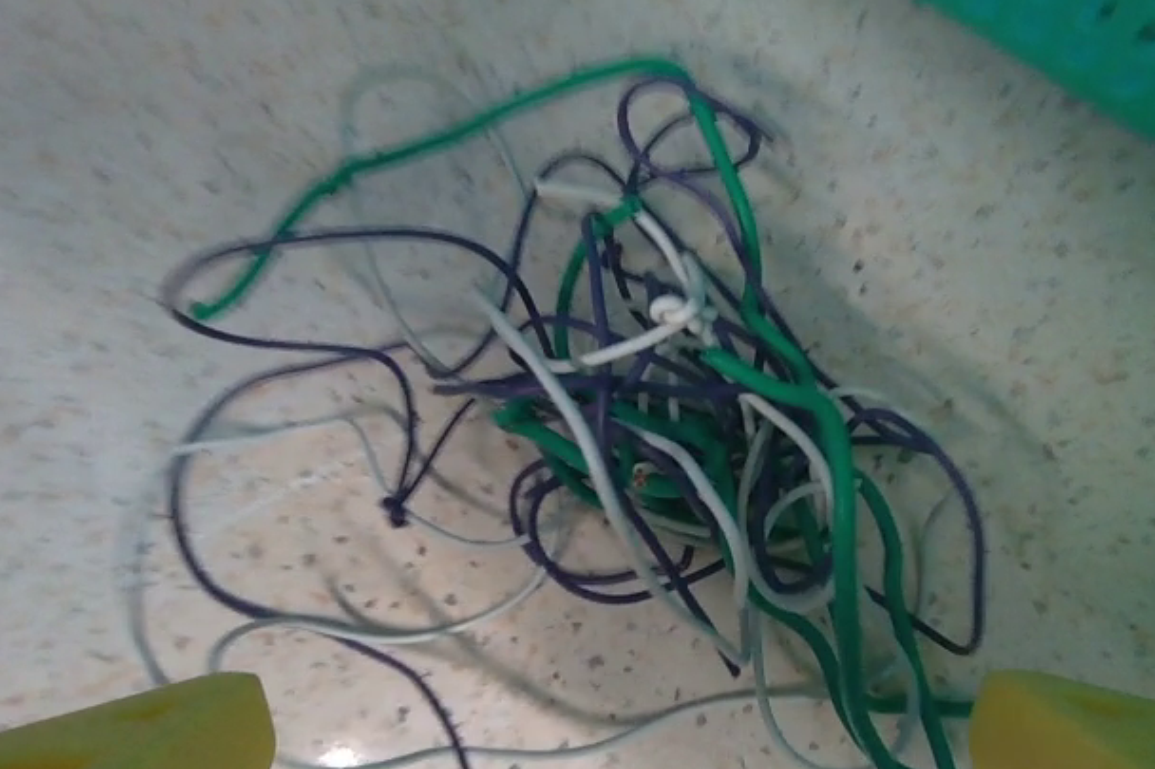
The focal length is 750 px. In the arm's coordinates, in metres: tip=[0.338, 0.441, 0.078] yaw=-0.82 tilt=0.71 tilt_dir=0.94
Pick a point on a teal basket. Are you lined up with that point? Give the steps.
Teal basket: at (1121, 37)
Where the gripper would land if lowered straight down: (666, 671)
Gap right in the picture: about 0.085 m
Gap up in the picture: about 0.108 m
Picture right, in the arm's axes = (cos(yaw), sin(yaw)) = (cos(-0.82), sin(-0.82)) = (0.682, -0.731)
Picture up, in the arm's axes = (-sin(yaw), cos(yaw)) = (0.731, 0.682)
Move = gap right * picture right + gap up * picture up = 0.085 * (0.682, -0.731) + 0.108 * (0.731, 0.682) = (0.137, 0.012) m
Target = tip + move = (0.338, 0.441) + (0.137, 0.012) = (0.475, 0.453) m
Distance to move = sqrt(0.137^2 + 0.012^2) = 0.138 m
Lined up (within 0.02 m)? 0.138 >= 0.02, so no
